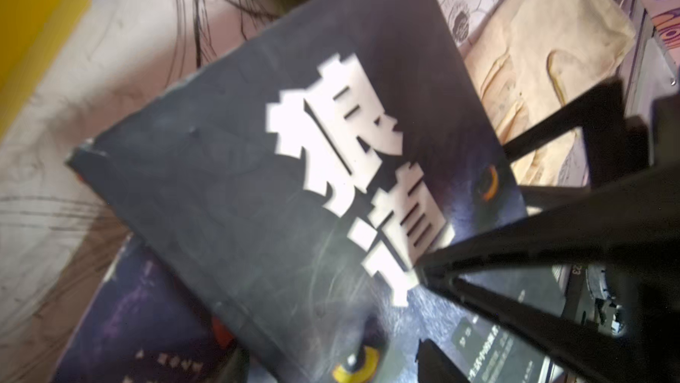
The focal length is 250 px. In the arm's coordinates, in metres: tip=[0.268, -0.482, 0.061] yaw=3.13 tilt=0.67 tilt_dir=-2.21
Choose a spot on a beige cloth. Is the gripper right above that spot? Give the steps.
Beige cloth: pixel (557, 39)
Spot straight below the gripper: (335, 353)
Offset right in the image: about 0.233 m
Offset up in the image: about 0.199 m
Image right, in the arm's axes = (cos(yaw), sin(yaw)) = (cos(3.13), sin(3.13)) = (-1.000, 0.012)
Image up, in the arm's axes = (-sin(yaw), cos(yaw)) = (-0.012, -1.000)
Move = offset right * image right + offset up * image up = 0.233 * (-1.000, 0.012) + 0.199 * (-0.012, -1.000) = (-0.235, -0.196) m
New position = tip + move = (0.268, -0.482) + (-0.235, -0.196) = (0.033, -0.678) m
Distance to move = sqrt((-0.235)^2 + (-0.196)^2) = 0.306 m
Lined up (within 0.02 m)? 0.306 >= 0.02, so no
